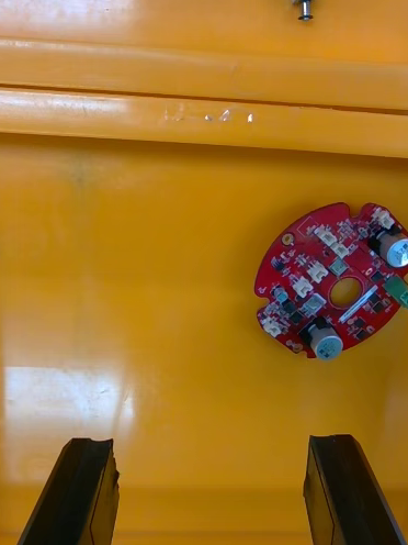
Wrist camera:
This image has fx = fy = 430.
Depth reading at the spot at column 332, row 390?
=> 27.1 centimeters
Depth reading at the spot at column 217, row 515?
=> 30.6 centimeters
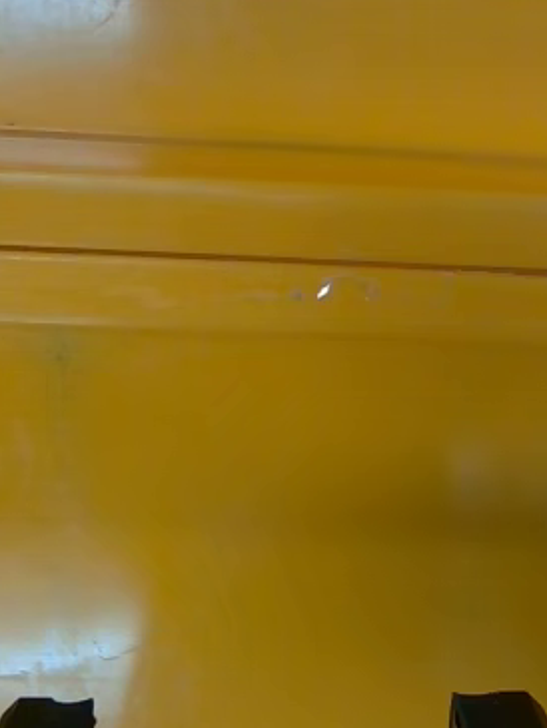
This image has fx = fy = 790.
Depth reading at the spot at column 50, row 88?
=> 20.5 centimeters
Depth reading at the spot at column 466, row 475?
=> 24.4 centimeters
